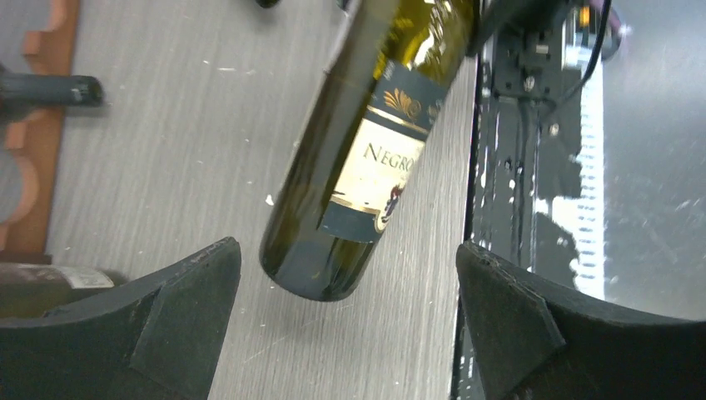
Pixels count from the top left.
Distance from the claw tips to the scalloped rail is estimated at 0.358m.
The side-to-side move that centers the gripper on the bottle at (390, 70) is 0.022m to the right.
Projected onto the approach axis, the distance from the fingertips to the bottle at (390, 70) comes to 0.086m.
